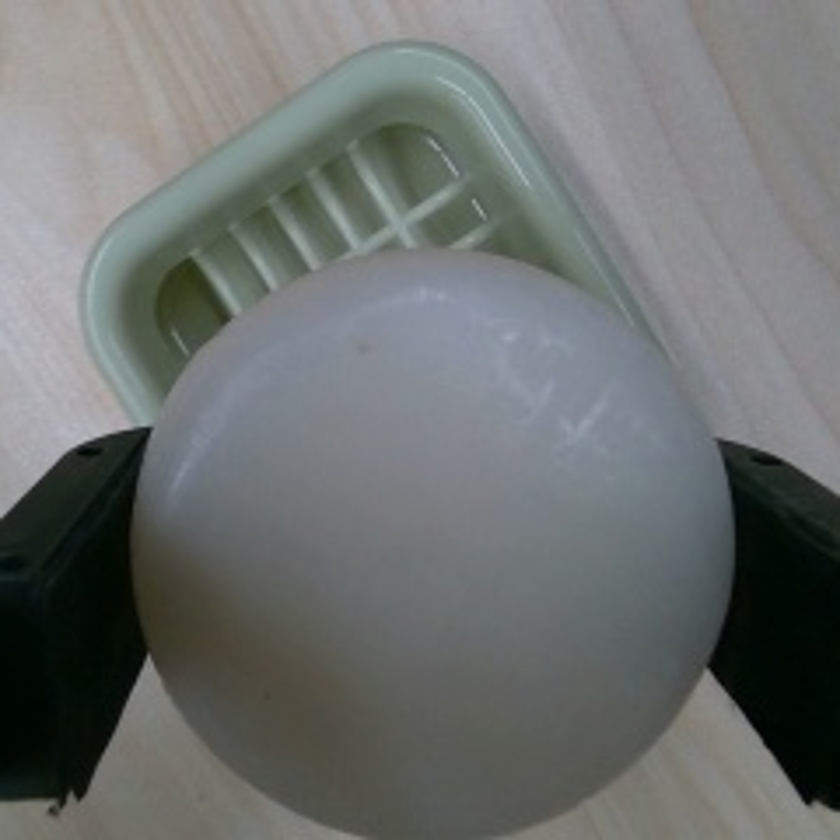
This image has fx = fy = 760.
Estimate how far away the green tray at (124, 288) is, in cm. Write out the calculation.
Real size: about 7.9 cm
Edges: (90, 264), (558, 180)
Apparent size = sqrt((558 - 90)^2 + (264 - 180)^2) = 475 px
Distance from the camera = focal length * real size / apparent size = 760 * 7.9 / 475 = 12.6 cm
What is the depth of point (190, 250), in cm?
13.8
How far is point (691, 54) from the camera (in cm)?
15.0
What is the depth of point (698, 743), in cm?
17.0
